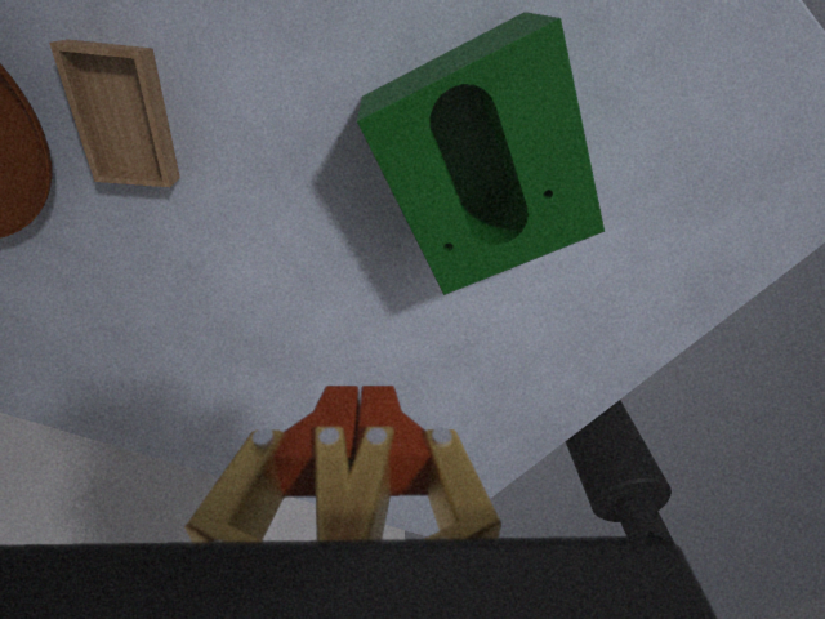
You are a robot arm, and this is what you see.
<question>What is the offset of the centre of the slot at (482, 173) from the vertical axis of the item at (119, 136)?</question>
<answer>0.201 meters</answer>
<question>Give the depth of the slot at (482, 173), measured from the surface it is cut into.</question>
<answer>0.047 meters</answer>
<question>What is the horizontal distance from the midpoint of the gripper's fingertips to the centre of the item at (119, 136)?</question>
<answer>0.147 meters</answer>
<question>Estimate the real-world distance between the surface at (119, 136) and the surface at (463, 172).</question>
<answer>0.208 meters</answer>
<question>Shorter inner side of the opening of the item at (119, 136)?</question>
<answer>0.036 meters</answer>
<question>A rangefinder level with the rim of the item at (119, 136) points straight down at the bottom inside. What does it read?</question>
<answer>0.013 meters</answer>
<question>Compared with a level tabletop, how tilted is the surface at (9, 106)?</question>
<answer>0 deg</answer>
